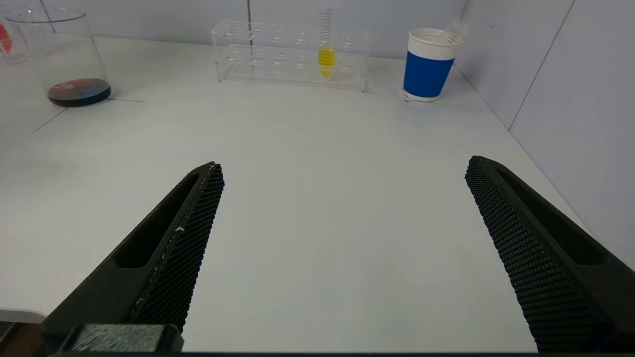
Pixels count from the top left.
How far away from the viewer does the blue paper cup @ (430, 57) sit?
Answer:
17.8 in
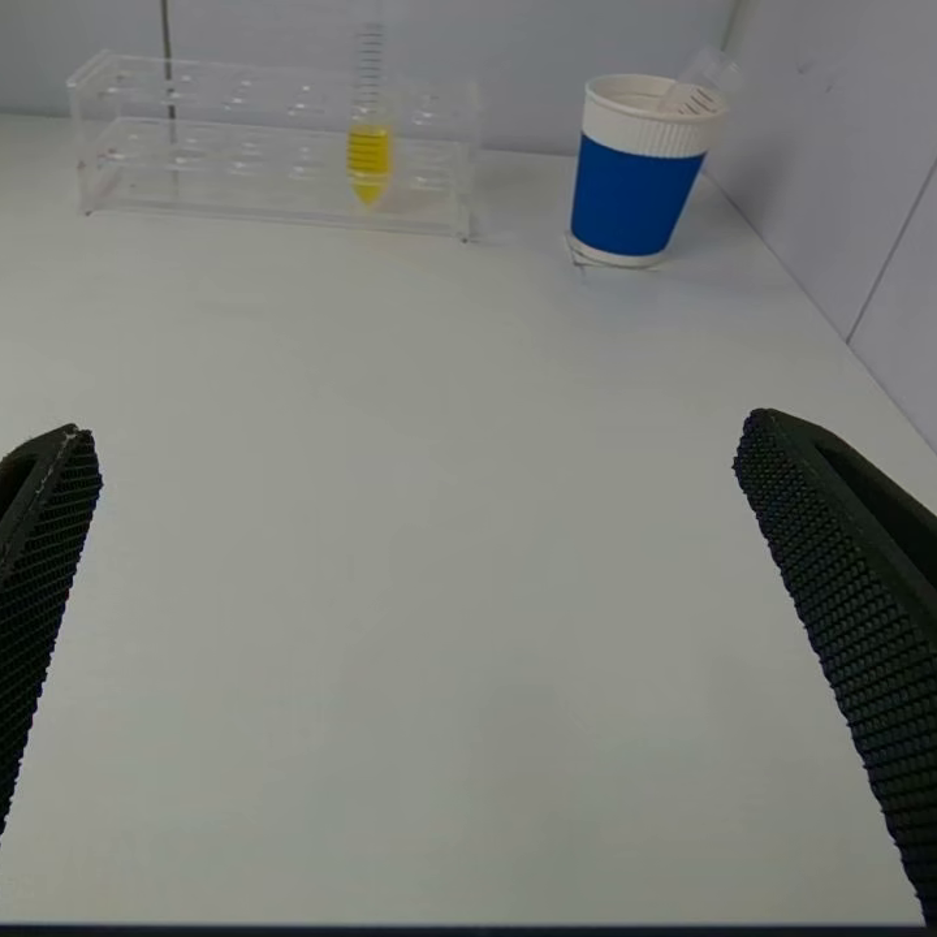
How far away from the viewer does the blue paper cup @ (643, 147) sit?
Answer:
17.7 in
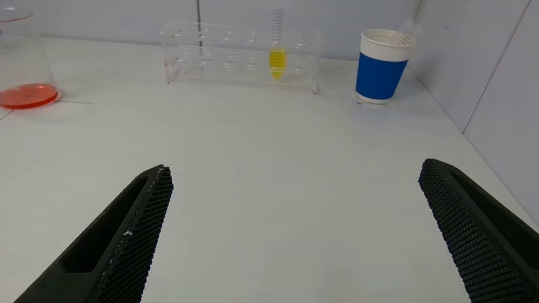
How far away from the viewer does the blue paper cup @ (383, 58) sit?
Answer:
17.8 in
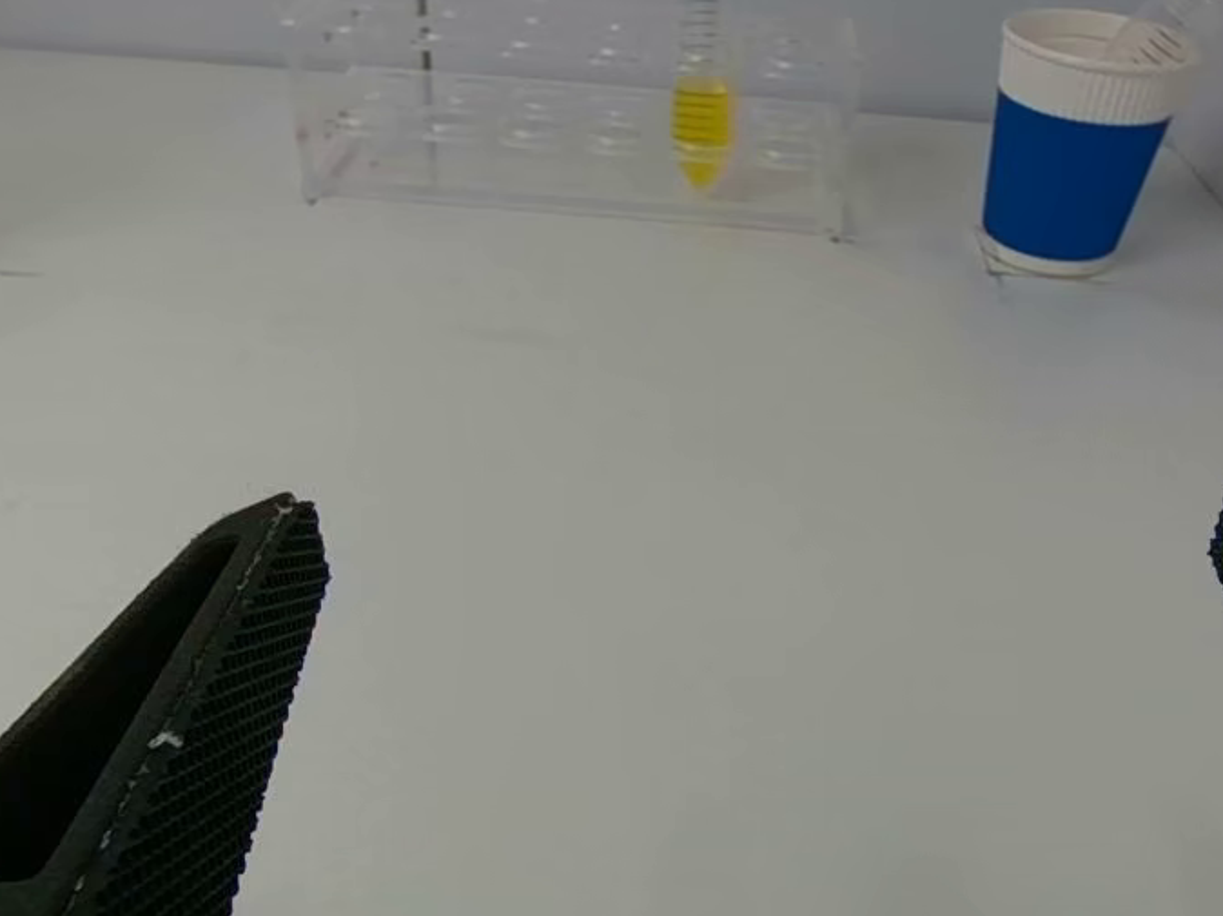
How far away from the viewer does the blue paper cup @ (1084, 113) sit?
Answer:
17.8 in
